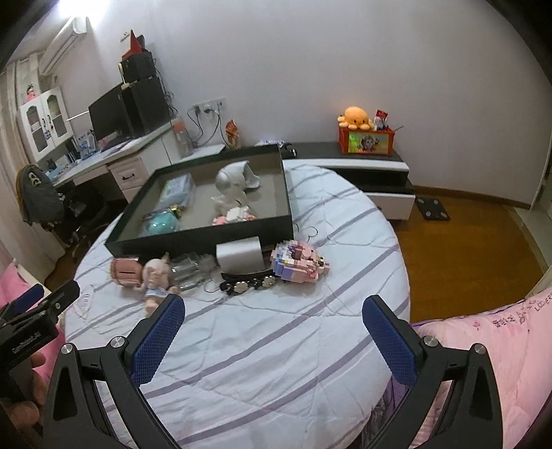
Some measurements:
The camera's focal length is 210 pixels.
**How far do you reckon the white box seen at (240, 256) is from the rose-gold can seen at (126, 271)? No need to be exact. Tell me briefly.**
roughly 16 cm

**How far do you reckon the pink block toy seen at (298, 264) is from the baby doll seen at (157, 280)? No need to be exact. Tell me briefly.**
roughly 16 cm

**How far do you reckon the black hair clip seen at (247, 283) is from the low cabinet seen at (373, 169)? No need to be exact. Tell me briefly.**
roughly 105 cm

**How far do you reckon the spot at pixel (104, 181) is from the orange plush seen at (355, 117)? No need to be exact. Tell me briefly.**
roughly 243 cm

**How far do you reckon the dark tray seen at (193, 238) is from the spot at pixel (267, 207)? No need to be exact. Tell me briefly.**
roughly 13 cm

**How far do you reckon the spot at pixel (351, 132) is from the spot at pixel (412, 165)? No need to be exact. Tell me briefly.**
roughly 66 cm

